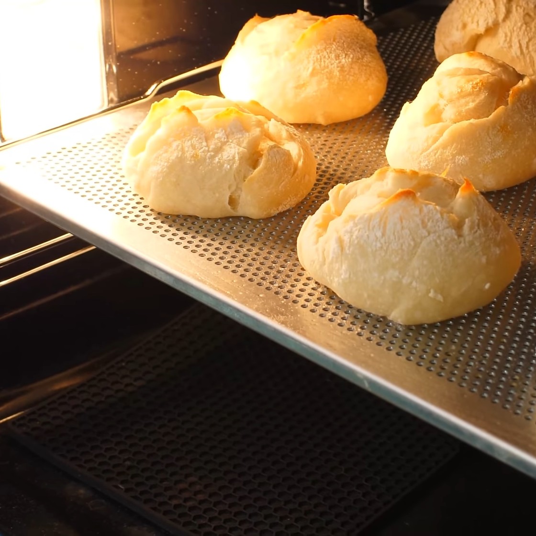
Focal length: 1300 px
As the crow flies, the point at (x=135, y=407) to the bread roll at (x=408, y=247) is 7.2 in.
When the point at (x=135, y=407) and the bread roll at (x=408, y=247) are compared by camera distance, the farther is the point at (x=135, y=407).
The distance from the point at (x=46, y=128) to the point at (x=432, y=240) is 9.2 in.
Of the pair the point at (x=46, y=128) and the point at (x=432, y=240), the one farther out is the point at (x=46, y=128).
